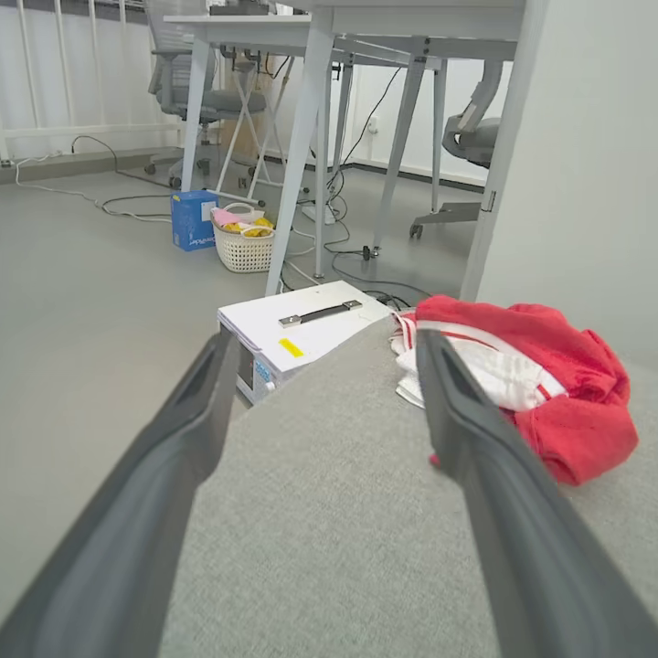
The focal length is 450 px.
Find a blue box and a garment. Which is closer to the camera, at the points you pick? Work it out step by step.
Blue box: pixel (193, 234), depth: about 164.0 cm
Garment: pixel (570, 414), depth: about 26.3 cm
Depths: 26.3 < 164.0
Answer: garment
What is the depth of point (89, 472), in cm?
76.4
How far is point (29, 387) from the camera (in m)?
0.952
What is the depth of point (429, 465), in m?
0.312
